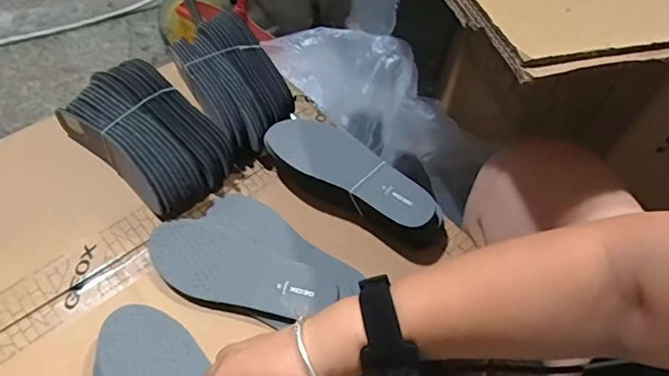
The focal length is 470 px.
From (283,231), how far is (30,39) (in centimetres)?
113.3

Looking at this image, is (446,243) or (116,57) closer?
(446,243)

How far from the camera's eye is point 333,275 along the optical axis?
472 mm

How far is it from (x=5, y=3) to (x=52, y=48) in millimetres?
282

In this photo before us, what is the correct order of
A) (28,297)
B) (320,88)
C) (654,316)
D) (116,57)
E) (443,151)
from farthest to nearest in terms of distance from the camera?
(116,57)
(320,88)
(443,151)
(28,297)
(654,316)

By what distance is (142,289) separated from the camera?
1.529 ft

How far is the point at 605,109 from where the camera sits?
0.58 metres

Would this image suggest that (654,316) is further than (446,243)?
No

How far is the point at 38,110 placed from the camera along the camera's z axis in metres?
1.07

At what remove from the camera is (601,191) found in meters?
0.43

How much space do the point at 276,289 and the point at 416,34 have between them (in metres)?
0.66

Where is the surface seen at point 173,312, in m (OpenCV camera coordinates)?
(-0.153, 0.118, 0.455)

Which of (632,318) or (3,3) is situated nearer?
(632,318)

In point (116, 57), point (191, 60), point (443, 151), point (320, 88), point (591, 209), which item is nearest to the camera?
point (591, 209)

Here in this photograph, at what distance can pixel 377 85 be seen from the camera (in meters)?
0.86

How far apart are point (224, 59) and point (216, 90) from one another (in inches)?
2.10

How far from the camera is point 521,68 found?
0.32 metres

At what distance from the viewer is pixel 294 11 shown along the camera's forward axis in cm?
132.2

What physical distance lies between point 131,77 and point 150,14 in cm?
92.1

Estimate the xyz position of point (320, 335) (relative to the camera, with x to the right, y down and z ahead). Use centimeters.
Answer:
(-0.9, 9.3, 30.6)

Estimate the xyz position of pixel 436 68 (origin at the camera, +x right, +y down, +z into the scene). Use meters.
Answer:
(0.213, -0.250, 0.976)

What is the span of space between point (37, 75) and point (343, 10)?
2.510 feet

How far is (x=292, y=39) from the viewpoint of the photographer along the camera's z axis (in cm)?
88.8
